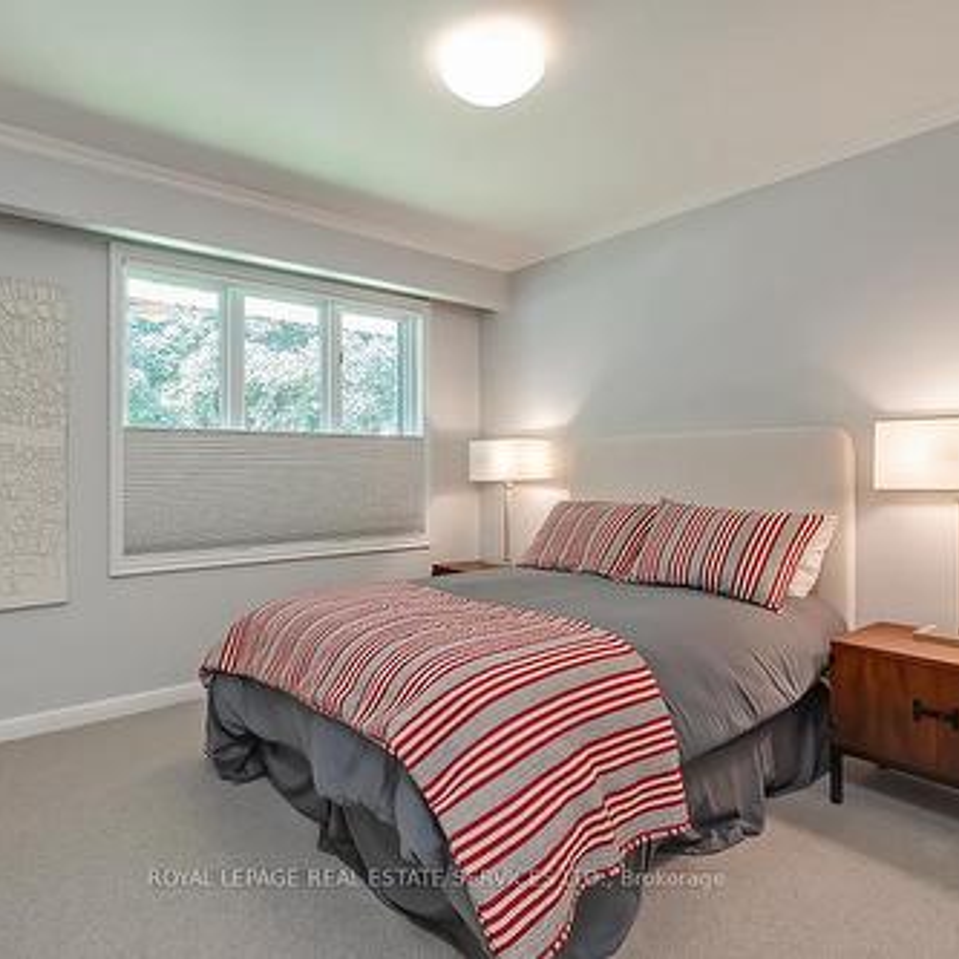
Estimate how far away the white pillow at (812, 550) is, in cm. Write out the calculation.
Edges: (829, 513), (798, 598)
Physical size ≈ 37.7 cm
Size in pixels = sqrt((829 - 798)^2 + (598 - 513)^2) = 90 px
Focal length ≈ 700 px
Depth = focal length * physical size / size in pixels = 700 * 37.7 / 90 = 293.2 cm
